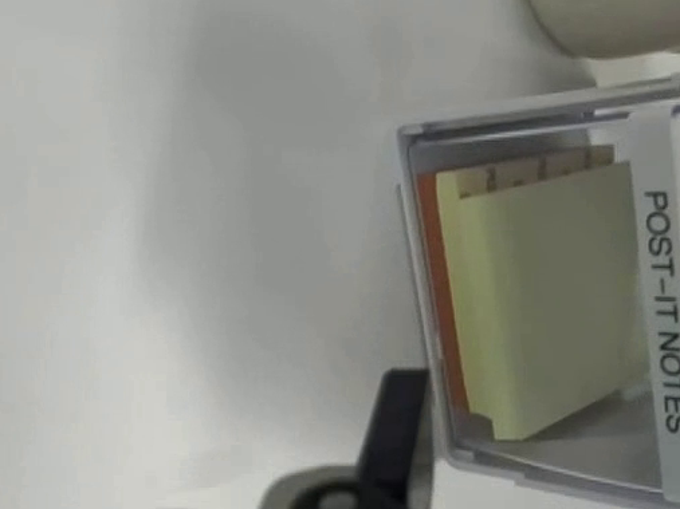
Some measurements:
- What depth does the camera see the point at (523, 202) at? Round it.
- Estimated at 30 cm.
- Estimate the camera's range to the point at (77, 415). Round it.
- Estimated at 25 cm.
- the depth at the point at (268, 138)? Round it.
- Roughly 28 cm from the viewpoint.
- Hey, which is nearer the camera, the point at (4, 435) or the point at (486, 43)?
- The point at (4, 435) is closer.
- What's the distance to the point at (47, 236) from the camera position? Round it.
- It's about 25 cm away.
